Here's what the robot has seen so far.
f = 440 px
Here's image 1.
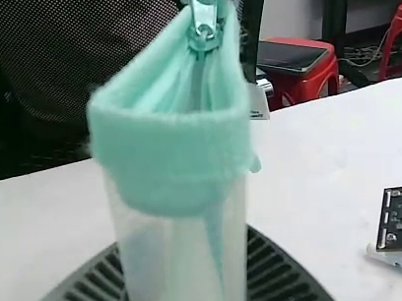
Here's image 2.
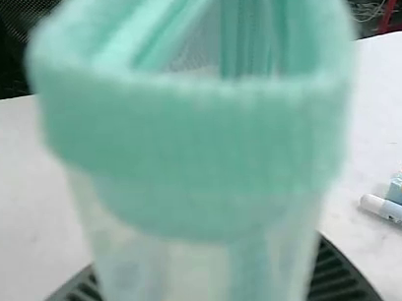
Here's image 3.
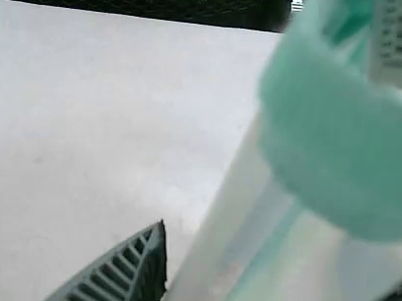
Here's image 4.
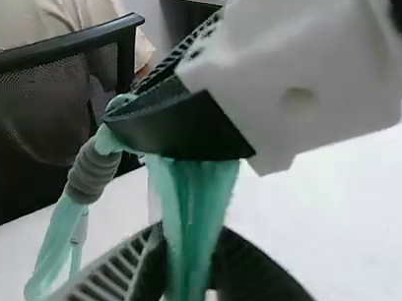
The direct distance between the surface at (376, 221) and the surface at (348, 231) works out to 0.03 metres.
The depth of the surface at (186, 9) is 2.75 metres.
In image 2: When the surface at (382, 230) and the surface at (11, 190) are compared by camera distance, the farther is the surface at (11, 190).
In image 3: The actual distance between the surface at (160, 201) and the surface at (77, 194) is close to 0.05 metres.
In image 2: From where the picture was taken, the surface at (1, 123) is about 0.38 metres away.
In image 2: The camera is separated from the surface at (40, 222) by 0.30 metres.
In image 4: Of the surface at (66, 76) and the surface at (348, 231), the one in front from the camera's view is the surface at (348, 231).
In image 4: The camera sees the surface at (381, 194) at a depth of 0.45 metres.
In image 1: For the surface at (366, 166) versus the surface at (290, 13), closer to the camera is the surface at (366, 166).
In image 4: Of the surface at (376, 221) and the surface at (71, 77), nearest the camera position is the surface at (376, 221).
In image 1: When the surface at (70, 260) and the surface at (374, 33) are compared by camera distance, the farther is the surface at (374, 33).
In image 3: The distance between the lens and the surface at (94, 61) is 0.35 metres.
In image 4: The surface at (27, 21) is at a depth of 0.65 metres.
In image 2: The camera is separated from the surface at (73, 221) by 0.30 metres.
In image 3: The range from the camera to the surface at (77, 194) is 0.27 metres.
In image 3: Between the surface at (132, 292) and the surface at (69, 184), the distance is 0.19 metres.
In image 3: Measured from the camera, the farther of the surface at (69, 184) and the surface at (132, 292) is the surface at (69, 184).
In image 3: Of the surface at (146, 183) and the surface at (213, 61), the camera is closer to the surface at (146, 183).
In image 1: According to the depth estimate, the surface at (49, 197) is 0.38 metres from the camera.
